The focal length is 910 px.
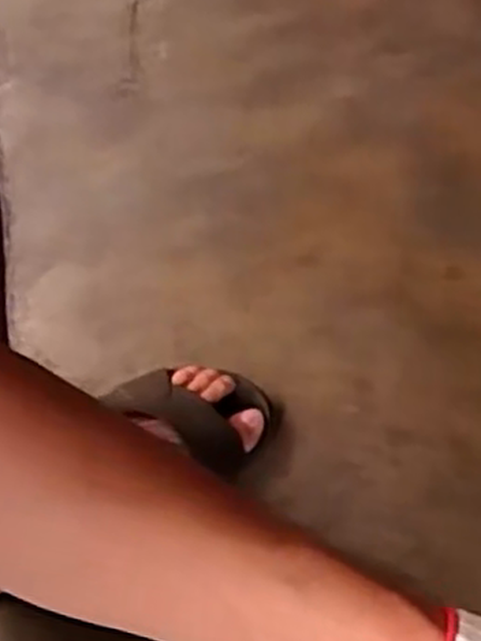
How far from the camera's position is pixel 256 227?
2.717 ft

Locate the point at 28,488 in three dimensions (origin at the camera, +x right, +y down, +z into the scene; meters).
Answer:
(-0.083, 0.066, 0.362)

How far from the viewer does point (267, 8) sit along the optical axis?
0.99 meters

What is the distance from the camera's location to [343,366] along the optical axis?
75.2 cm

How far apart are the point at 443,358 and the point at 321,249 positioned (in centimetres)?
15.1

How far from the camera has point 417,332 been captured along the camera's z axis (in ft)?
2.51

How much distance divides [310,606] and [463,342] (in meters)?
0.44

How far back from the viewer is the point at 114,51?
0.97 meters

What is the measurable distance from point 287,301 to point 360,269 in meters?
0.07

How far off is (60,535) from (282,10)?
29.87 inches

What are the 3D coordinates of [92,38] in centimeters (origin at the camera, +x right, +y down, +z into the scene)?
(-15.1, -28.9, 97.7)

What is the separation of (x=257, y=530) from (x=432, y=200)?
1.791ft

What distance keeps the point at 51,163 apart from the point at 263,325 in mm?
276

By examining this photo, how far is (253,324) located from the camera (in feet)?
2.57

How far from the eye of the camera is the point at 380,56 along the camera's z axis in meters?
0.94

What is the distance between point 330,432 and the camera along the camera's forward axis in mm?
732

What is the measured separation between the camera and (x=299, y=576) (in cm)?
36.0

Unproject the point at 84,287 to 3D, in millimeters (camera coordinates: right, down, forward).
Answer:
(-134, -27, 806)
